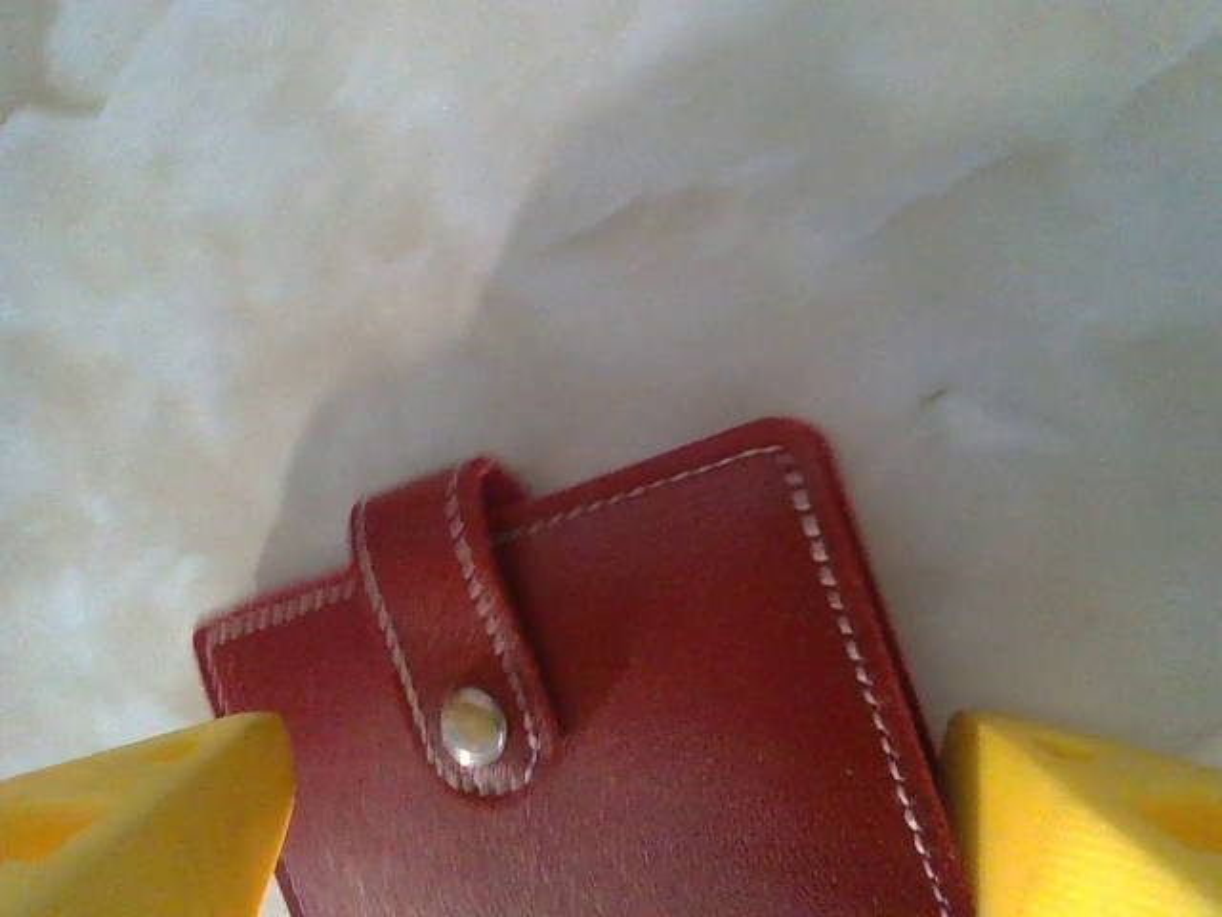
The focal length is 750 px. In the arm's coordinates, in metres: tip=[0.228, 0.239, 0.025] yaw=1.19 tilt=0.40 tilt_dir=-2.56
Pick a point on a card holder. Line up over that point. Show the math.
Card holder: pixel (667, 707)
Where the gripper would land: (626, 732)
Offset right in the picture ≈ 0.006 m
Offset up in the picture ≈ 0.004 m
Picture right, in the arm's axes = (cos(yaw), sin(yaw)) = (cos(1.19), sin(1.19)) = (0.372, 0.928)
Picture up, in the arm's axes = (-sin(yaw), cos(yaw)) = (-0.928, 0.372)
Move = offset right × picture right + offset up × picture up = 0.006 × (0.372, 0.928) + 0.004 × (-0.928, 0.372) = (-0.001, 0.007) m
Goal = tip + move = (0.228, 0.239) + (-0.001, 0.007) = (0.227, 0.246) m
Length of the move = √((-0.001)² + 0.007²) = 0.007 m
Lined up before the move (within 0.02 m)? 0.007 < 0.02, so yes
